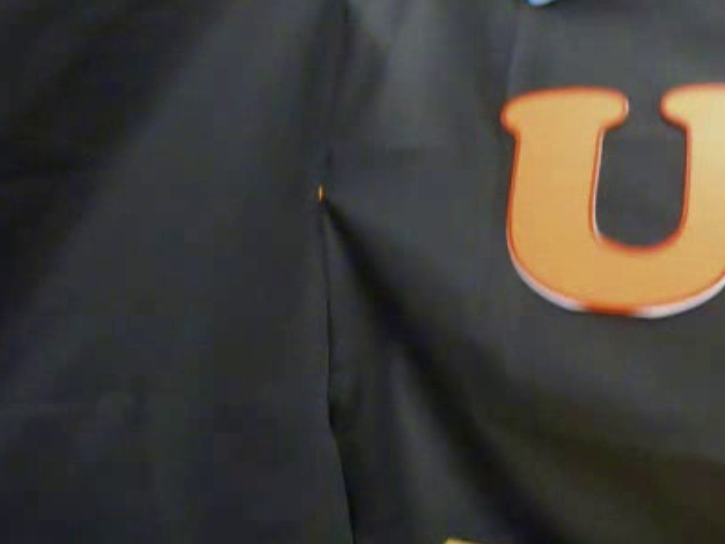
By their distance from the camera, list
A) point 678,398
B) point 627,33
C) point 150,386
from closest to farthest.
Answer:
point 678,398 < point 627,33 < point 150,386

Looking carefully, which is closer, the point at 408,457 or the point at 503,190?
the point at 503,190

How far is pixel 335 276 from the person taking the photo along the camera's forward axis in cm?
82.2

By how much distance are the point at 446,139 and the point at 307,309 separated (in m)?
0.32

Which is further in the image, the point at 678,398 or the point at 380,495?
the point at 380,495

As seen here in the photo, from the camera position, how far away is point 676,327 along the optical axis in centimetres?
49.5

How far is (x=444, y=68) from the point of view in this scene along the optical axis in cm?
75.5

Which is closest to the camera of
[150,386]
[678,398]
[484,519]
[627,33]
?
[678,398]

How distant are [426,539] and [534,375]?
352mm

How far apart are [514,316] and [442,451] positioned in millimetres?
237

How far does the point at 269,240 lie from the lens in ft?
2.66

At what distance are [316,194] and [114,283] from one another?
0.31m

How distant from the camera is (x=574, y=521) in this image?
1.829 ft

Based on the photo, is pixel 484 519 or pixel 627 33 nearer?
pixel 627 33

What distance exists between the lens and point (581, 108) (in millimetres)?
616

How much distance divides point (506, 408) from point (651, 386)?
17.3 centimetres

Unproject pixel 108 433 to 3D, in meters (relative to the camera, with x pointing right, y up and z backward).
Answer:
(-0.373, -0.218, -0.738)

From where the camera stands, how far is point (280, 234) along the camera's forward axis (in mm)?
817

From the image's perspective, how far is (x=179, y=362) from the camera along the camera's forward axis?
30.05 inches

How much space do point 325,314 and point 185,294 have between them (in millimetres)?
206

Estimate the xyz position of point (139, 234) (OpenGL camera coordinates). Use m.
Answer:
(-0.308, 0.075, -0.755)

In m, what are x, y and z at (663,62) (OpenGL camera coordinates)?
(0.297, 0.287, -0.549)

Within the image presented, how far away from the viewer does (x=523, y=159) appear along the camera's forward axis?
66.0 centimetres
